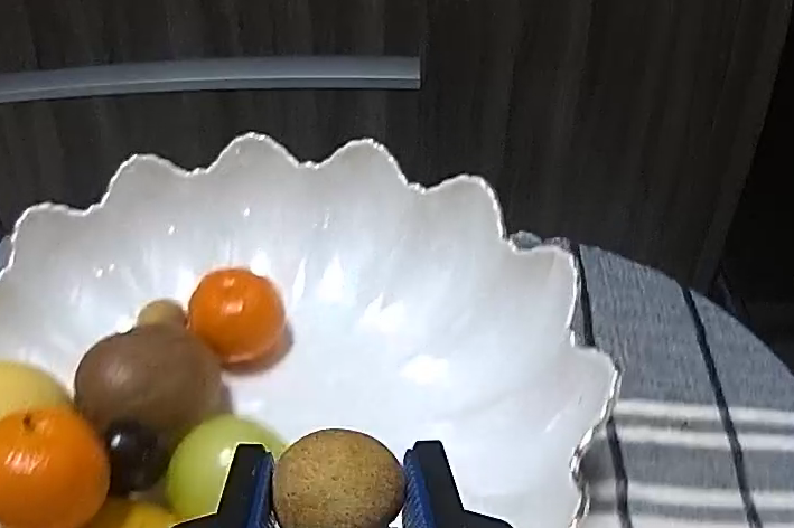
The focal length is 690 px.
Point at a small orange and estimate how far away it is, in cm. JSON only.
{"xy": [237, 313], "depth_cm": 31.0}
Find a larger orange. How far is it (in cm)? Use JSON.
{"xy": [40, 471], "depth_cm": 20.0}
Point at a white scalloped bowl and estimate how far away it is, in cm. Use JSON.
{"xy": [417, 295], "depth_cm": 33.4}
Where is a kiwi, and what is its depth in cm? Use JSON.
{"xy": [147, 379], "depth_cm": 26.5}
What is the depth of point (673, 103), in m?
0.71
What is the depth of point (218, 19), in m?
0.71
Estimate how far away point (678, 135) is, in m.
0.74
